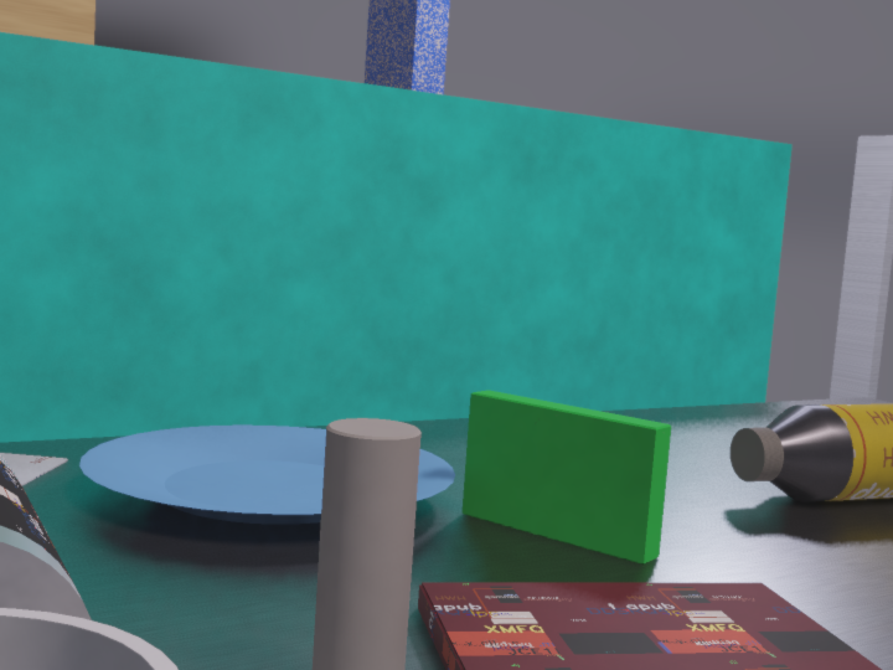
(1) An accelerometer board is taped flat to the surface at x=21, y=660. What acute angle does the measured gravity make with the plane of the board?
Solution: around 0°
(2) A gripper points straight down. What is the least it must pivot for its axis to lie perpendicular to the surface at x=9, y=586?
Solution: around 90°
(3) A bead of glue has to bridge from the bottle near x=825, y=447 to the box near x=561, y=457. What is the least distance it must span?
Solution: around 124 mm
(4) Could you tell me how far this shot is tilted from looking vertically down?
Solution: around 84°
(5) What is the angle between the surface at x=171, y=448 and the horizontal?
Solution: around 15°
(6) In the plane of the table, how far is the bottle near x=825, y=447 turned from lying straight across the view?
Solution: around 23°
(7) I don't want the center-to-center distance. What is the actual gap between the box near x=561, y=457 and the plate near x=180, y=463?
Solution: around 6 mm
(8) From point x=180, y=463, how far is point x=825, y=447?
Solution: around 351 mm
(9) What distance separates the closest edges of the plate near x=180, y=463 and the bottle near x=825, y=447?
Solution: around 164 mm
